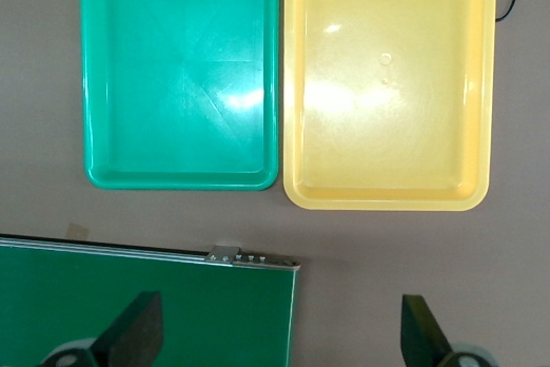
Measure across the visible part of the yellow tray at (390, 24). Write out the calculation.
Real size ≈ 26.3 cm
Edges: (285, 76), (492, 78)
Apparent size = √((492 - 285)² + (78 - 76)²) = 207 px
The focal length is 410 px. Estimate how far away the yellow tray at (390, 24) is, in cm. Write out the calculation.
Depth = focal length · real size / apparent size = 410 · 26.3 / 207 = 52.1 cm
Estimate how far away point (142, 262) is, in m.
0.490
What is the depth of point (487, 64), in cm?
51.7
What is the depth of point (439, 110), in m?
0.544
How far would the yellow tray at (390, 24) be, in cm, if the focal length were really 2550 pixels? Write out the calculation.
Depth = focal length · real size / apparent size = 2550 · 26.3 / 207 = 324.0 cm
